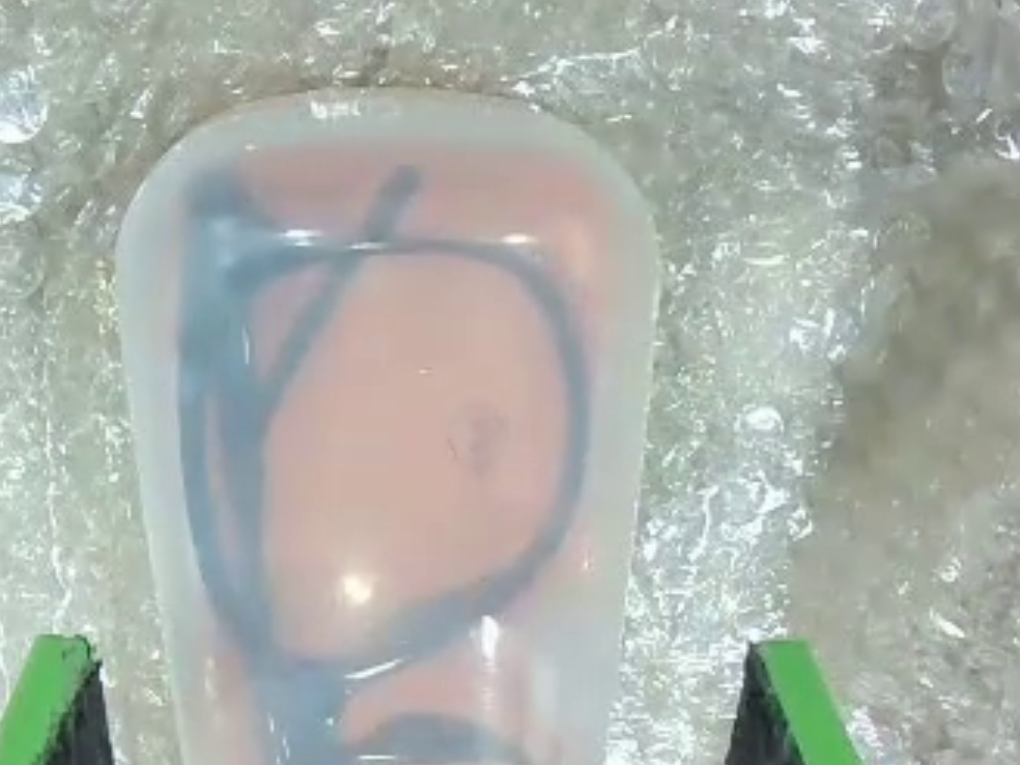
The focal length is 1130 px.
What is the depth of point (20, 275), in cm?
14.3
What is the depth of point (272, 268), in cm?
12.7
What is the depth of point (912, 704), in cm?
17.4
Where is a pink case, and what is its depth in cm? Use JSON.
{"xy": [387, 555], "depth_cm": 14.2}
